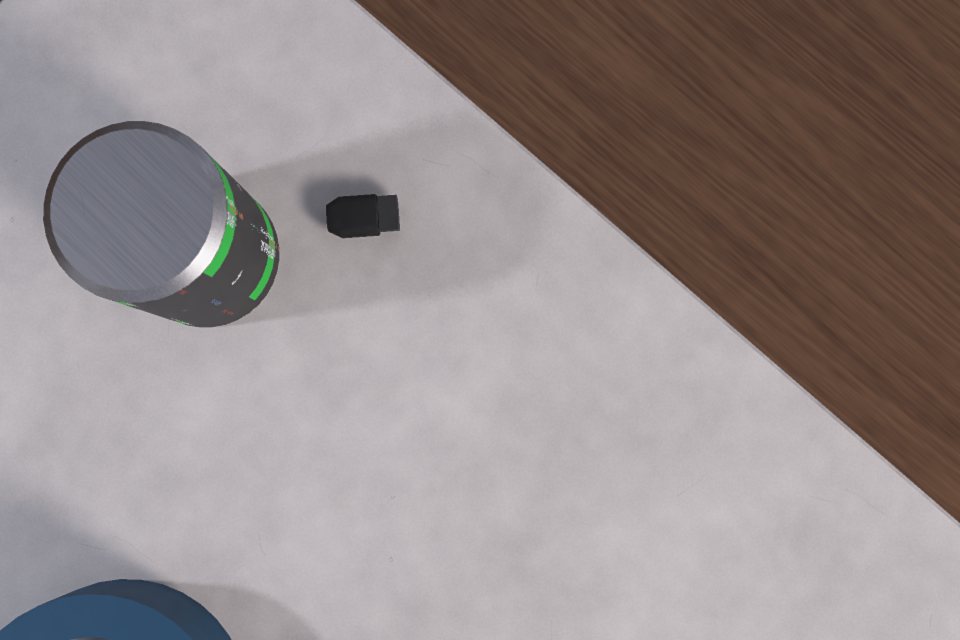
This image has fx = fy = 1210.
dist the spot at pixel (875, 388) to the plug at (362, 215)?
roughly 89.0 centimetres
does the camera sit more than 40 centimetres from the plug at (362, 215)
yes
Could you estimate how far the spot at pixel (352, 151) is from the camera?
roughly 55.4 centimetres
need distance the spot at pixel (352, 151) to the can at (159, 226)
roughly 14.5 centimetres
which is deeper the spot at pixel (264, 212) or the spot at pixel (177, 258)
the spot at pixel (264, 212)
Give the depth of the can at (159, 226) relative to the camera.
roughly 42.8 centimetres
Is the spot at pixel (875, 388) more remote from the camera than the spot at pixel (265, 215)?
yes
If you measured from the camera, how much farther would the spot at pixel (554, 152) be than the spot at pixel (158, 280)?
roughly 87.8 centimetres
